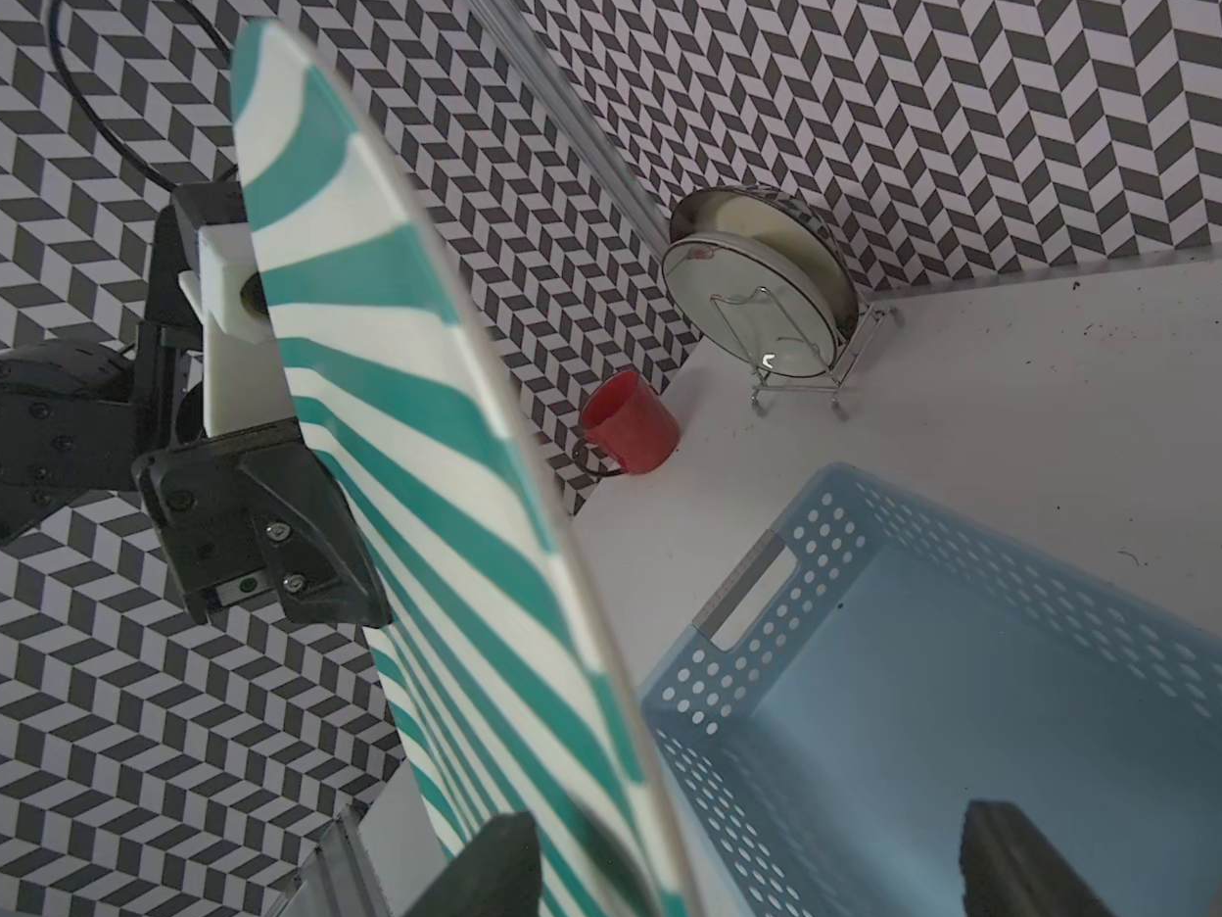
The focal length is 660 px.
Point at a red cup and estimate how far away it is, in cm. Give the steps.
Position in the image: (632, 424)
Edges: (603, 452), (657, 397)
Apparent size = sqrt((657 - 603)**2 + (452 - 397)**2) = 77 px
Actual size ~ 7.7 cm
Depth = focal length * actual size / apparent size = 660 * 7.7 / 77 = 66.0 cm
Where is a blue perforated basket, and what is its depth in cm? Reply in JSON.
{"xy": [938, 674], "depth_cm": 38.7}
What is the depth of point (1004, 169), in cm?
52.4
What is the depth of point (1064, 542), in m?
0.40
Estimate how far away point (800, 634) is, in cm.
45.6
